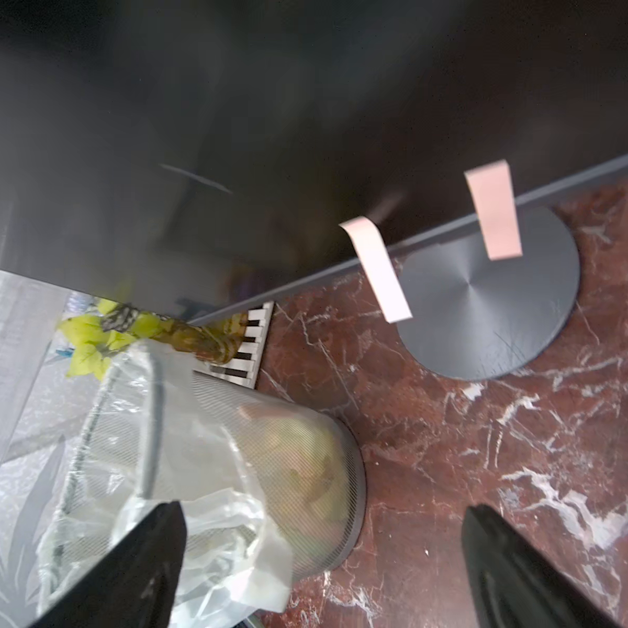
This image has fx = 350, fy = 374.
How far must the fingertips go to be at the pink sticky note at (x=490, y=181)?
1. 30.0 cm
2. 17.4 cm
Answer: 2. 17.4 cm
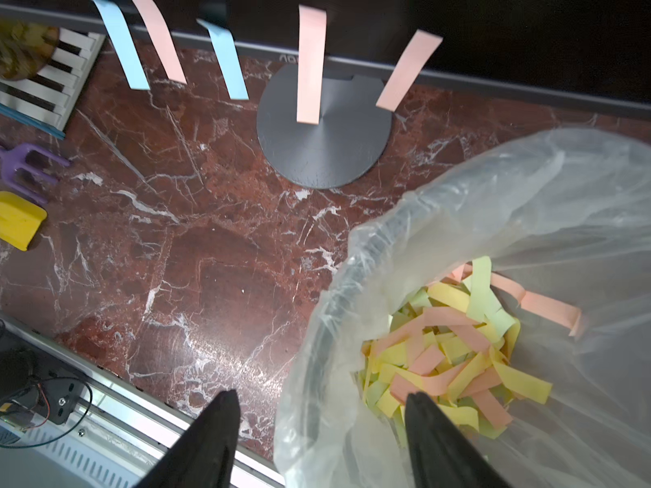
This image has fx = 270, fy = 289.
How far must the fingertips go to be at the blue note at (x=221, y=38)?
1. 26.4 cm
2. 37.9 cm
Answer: 1. 26.4 cm
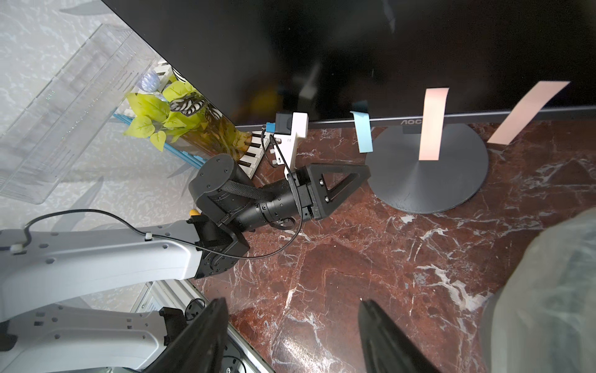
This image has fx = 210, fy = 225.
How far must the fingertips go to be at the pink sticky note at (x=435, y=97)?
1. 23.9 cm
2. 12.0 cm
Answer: 1. 23.9 cm
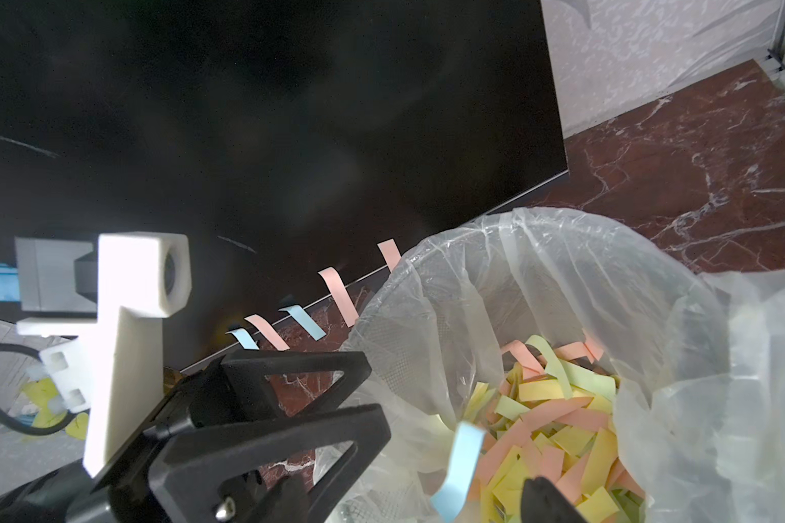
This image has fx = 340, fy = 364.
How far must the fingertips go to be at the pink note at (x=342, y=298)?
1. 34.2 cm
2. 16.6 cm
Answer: 1. 34.2 cm
